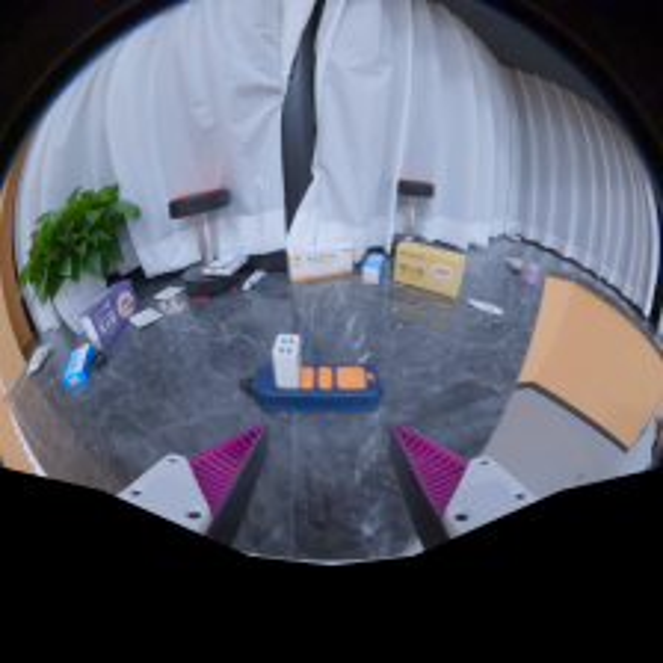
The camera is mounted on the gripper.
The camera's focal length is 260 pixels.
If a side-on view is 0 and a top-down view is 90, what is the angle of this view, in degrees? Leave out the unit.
35
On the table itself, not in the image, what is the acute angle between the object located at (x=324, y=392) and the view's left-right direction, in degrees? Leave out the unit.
1
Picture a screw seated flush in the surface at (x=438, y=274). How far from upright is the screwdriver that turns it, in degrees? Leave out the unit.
88
